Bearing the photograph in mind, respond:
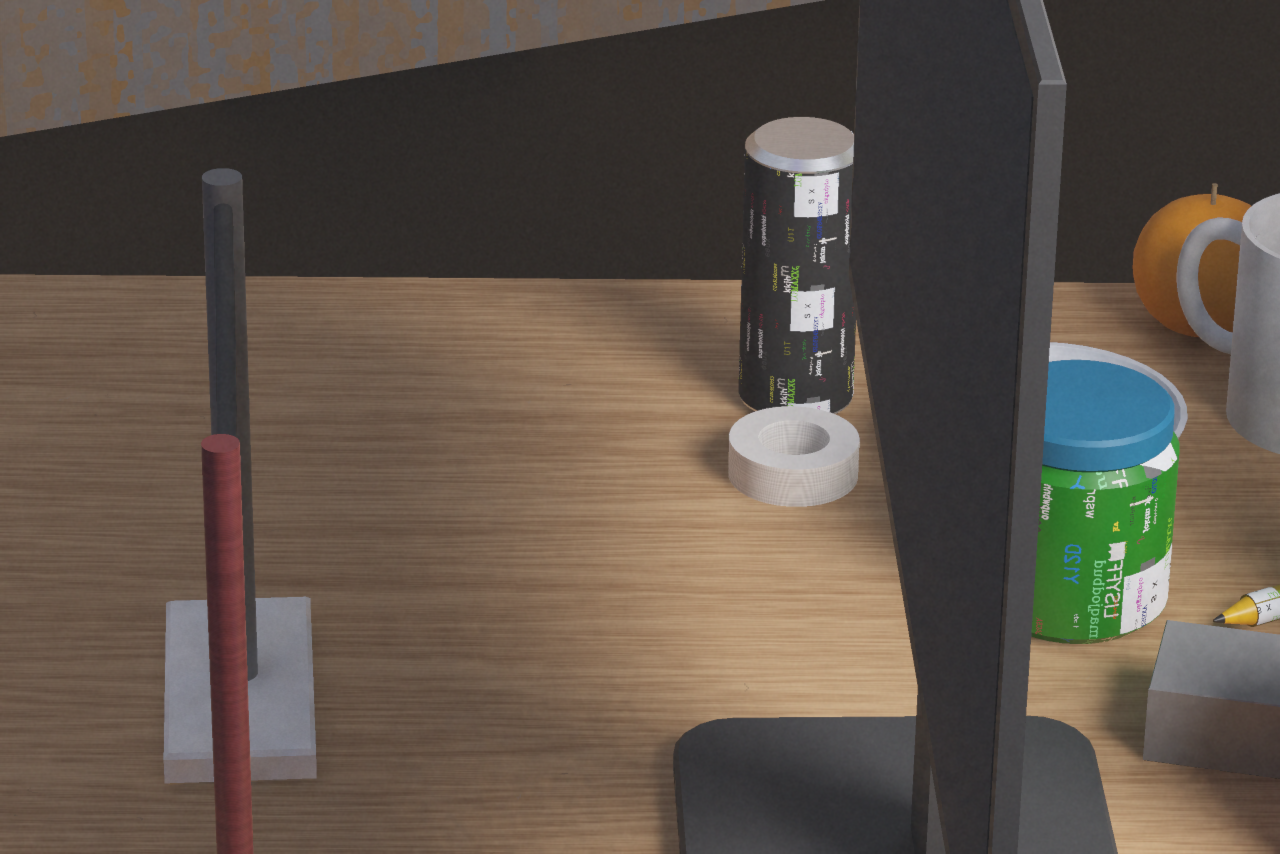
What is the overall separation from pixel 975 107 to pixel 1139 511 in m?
0.472

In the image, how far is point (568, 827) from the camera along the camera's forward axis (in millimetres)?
1792

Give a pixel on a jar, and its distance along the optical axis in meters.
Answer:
[1104,503], 1.879 meters

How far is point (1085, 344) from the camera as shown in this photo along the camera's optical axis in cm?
215.7

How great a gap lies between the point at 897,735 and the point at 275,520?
0.323 metres

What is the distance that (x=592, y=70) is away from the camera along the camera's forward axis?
4.496 metres

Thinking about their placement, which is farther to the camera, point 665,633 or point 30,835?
point 665,633

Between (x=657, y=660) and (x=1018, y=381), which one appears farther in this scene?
(x=657, y=660)

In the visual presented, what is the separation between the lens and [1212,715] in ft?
5.977

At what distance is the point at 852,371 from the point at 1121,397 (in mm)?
212

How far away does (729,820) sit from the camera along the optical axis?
1.780 m

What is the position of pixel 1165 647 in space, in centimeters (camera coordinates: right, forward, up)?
(21.4, 185.0, -9.0)

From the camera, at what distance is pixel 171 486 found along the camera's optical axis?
202.6 cm

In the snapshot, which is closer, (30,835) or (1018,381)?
(1018,381)

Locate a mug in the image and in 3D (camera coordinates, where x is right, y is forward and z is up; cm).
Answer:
(1250,317), at (27.6, 205.1, 4.9)

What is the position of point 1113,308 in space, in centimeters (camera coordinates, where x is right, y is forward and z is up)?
(22.8, 219.0, 5.7)

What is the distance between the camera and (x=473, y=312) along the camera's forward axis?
7.144 ft

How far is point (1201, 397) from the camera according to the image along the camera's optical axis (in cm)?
211.2

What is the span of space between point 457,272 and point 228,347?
7.851 feet
